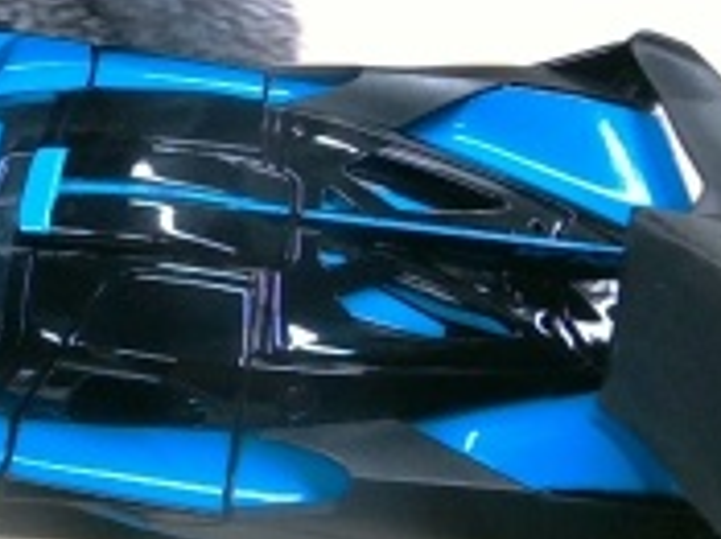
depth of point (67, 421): 3.7in
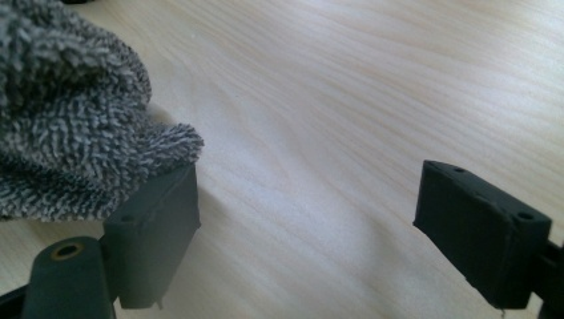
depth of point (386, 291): 4.3in
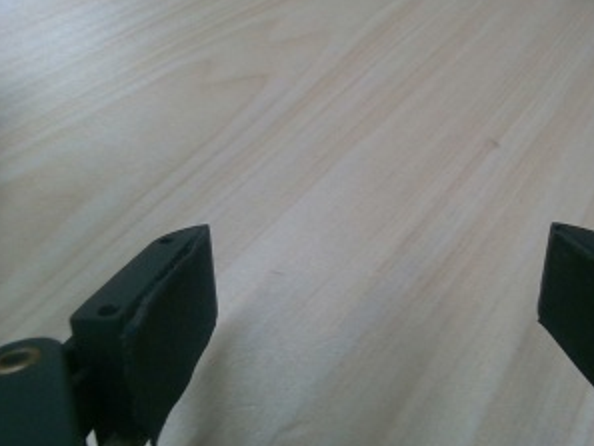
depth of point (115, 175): 5.8in
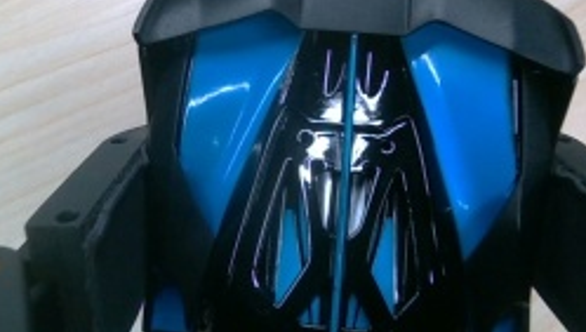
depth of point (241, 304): 3.1in
